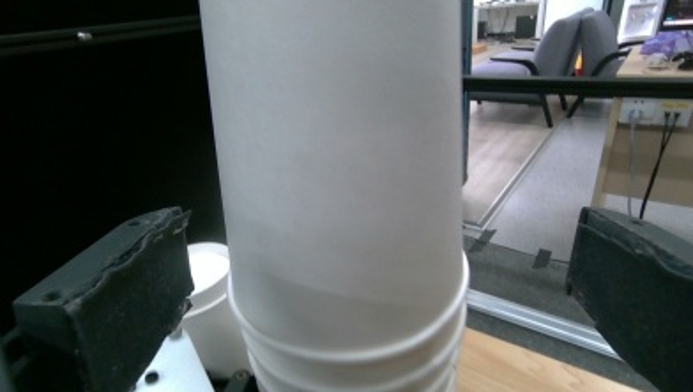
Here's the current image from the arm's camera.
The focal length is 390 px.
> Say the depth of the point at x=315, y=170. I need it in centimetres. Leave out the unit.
9.4
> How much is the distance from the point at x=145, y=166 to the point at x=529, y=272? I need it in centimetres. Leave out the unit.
141.6
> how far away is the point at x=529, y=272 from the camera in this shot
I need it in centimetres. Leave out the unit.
152.4
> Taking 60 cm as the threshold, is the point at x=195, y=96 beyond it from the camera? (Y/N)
Y
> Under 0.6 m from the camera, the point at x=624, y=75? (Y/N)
N
